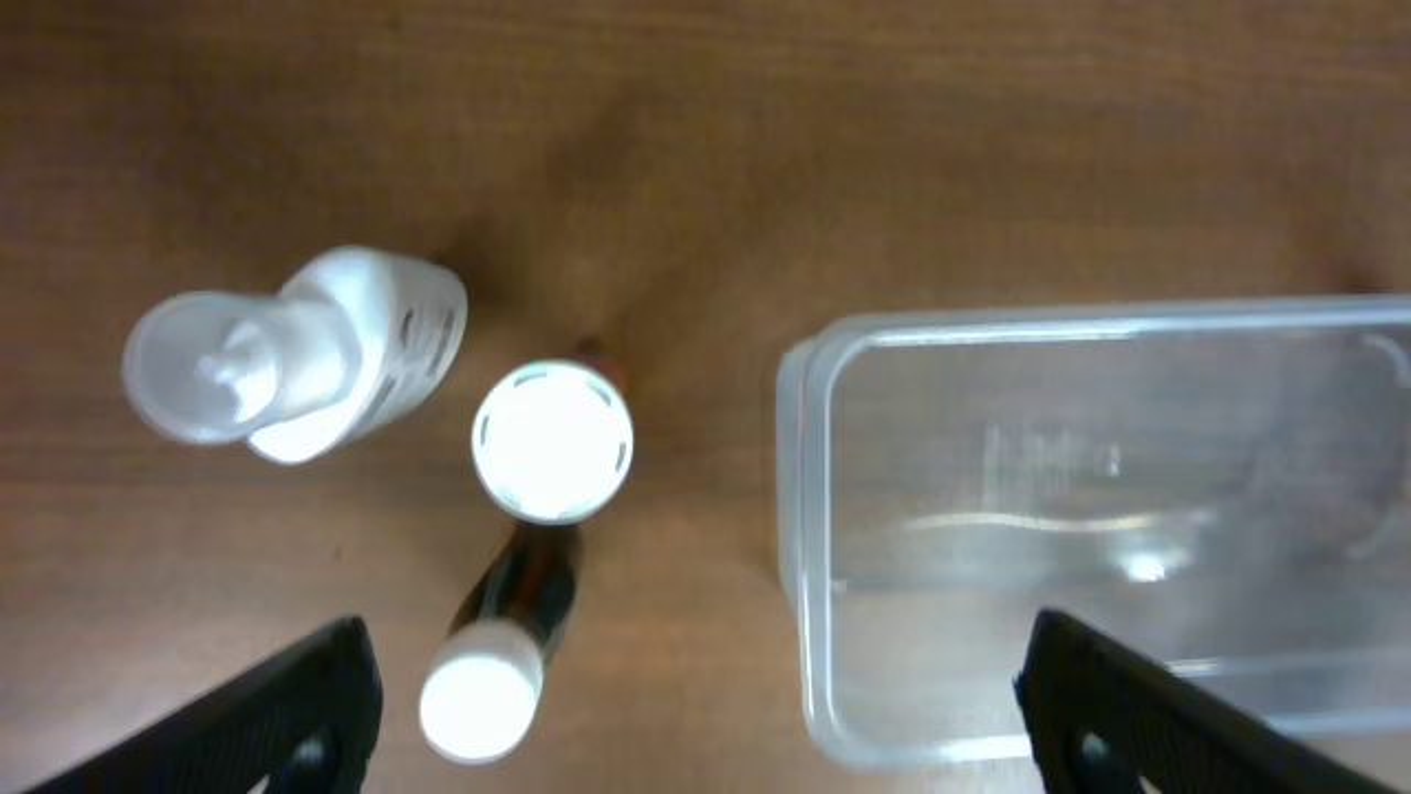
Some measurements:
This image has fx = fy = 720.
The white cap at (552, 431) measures 1.4 inches across.
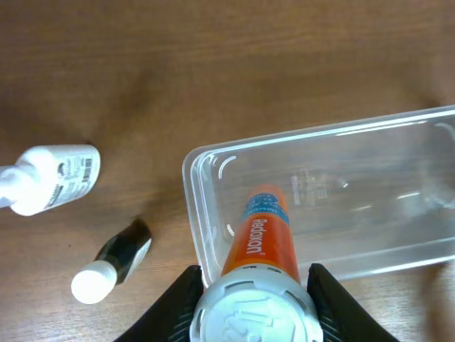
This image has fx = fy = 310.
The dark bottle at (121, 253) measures 1.4 inches across.
